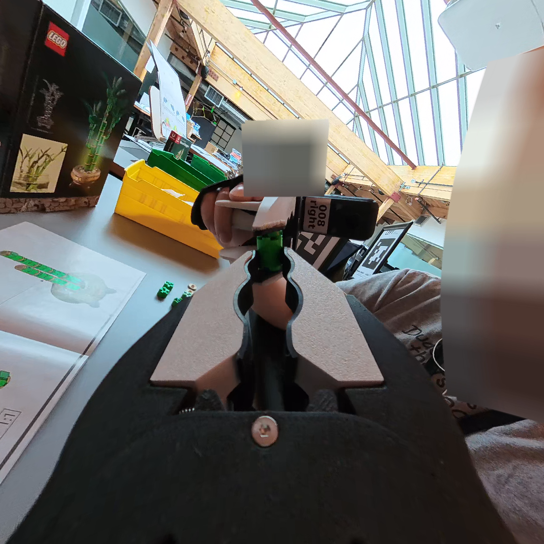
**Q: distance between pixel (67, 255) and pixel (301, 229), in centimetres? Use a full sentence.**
The direct distance between pixel (67, 255) and pixel (301, 229) works out to 33.9 centimetres.

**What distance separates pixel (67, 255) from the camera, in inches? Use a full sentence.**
Relative to the camera, pixel (67, 255) sits at a depth of 13.1 inches.

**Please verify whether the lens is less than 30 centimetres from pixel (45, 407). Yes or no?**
Yes.

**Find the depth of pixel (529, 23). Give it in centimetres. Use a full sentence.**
From the viewpoint of this photo, pixel (529, 23) is 137.0 centimetres away.

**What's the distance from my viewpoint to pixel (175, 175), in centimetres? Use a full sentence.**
Relative to the camera, pixel (175, 175) sits at a depth of 80.6 centimetres.

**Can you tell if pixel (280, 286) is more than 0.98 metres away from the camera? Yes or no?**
No.

